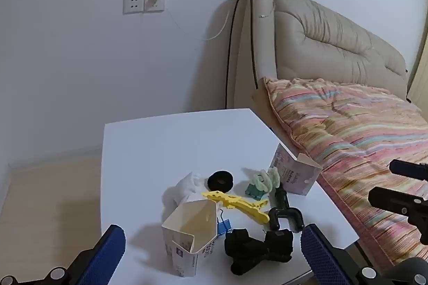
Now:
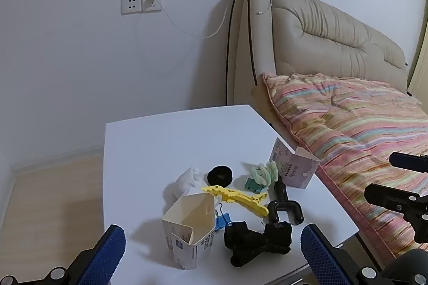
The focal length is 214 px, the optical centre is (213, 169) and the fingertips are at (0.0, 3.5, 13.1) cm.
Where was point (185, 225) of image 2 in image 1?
[185, 233]
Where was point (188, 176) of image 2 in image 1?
[188, 181]
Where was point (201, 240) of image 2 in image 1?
[202, 249]
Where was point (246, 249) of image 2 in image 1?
[247, 259]
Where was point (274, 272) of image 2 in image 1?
[275, 280]
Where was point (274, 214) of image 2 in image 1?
[275, 221]
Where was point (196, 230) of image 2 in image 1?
[197, 238]
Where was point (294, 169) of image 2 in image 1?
[296, 175]
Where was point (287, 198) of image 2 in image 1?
[288, 205]
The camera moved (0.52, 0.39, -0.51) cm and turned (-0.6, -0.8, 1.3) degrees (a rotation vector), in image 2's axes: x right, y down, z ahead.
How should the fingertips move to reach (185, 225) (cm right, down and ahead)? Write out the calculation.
Match in image 1: (185, 233)
Lens distortion: small
With the camera's turn undone = (185, 233) rotated by (0.6, 0.8, -1.3) degrees = (190, 231)
Shift in y = 231 − 225 = 6 px, too small to triangulate
Depth by eye ≈ 18.3 cm
Right of the camera ≈ -2.5 cm
Down from the camera ≈ 5.0 cm
Offset = (right, down, depth) − fingertips = (-2.5, 5.0, 18.3) − (0.0, 3.5, 13.1) = (-2.5, 1.5, 5.2) cm
Is that point where the fingertips would close? no
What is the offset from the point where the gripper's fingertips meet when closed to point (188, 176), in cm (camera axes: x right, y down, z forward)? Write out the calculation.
Match in image 1: (188, 181)
Lens distortion: small
With the camera's turn undone = (188, 181) rotated by (0.6, 0.8, -1.3) degrees = (191, 179)
Shift in x = 191 − 188 = 3 px, too small to triangulate
Depth by eye ≈ 27.4 cm
Right of the camera = (x − centre x) × depth ÷ focal length = (188 − 213) × 27.4 ÷ 214 = -3.2 cm
Down from the camera = (y − centre y) × depth ÷ focal length = (176 − 169) × 27.4 ÷ 214 = 0.9 cm
Offset = (right, down, depth) − fingertips = (-3.2, 0.9, 27.4) − (0.0, 3.5, 13.1) = (-3.2, -2.6, 14.3) cm
Is that point where the fingertips would close? no
